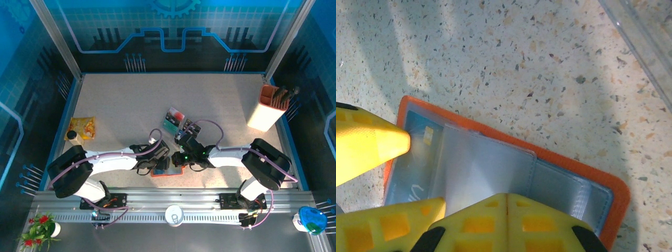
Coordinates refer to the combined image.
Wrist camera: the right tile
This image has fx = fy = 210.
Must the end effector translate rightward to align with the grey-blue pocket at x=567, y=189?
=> yes
